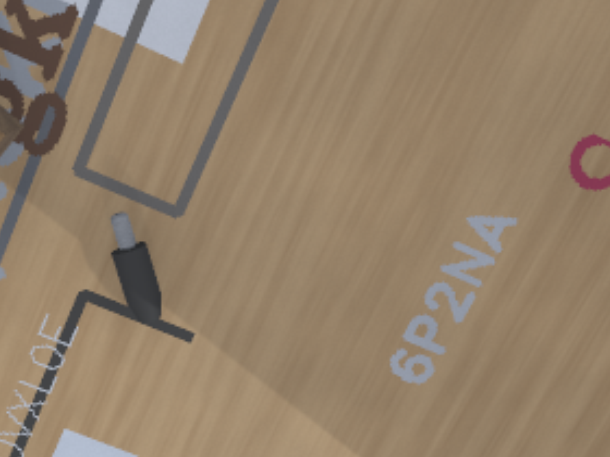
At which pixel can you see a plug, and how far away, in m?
[136, 270], 0.232 m

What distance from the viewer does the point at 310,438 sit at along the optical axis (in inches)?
10.49

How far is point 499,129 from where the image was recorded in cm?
26.0

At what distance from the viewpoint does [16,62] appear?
0.735ft

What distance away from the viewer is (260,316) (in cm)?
25.5

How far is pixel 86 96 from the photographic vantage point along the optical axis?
0.756ft
